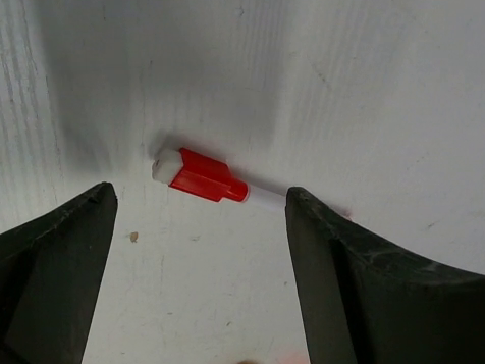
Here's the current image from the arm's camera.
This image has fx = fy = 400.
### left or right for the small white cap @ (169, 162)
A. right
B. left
B.

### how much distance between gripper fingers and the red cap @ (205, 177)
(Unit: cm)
0.9 centimeters

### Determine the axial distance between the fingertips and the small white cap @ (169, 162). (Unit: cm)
0.9 centimeters

